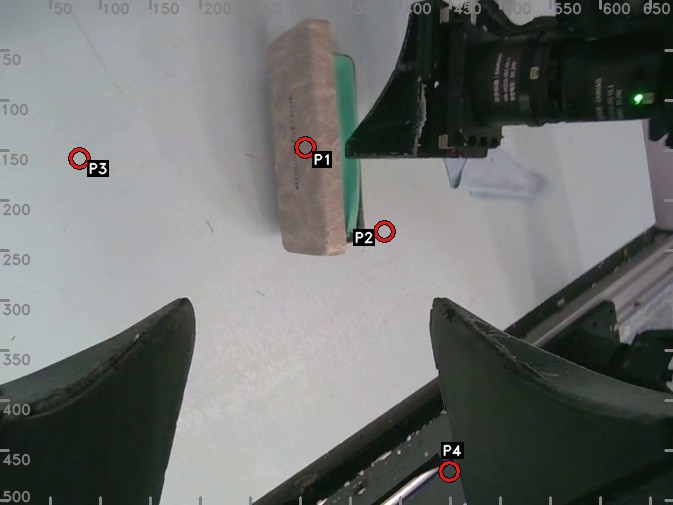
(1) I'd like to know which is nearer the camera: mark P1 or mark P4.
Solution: mark P1
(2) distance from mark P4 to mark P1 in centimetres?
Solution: 39.4
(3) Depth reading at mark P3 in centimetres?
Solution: 30.3
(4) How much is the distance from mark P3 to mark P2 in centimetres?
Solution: 26.5
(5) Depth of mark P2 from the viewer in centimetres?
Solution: 43.9
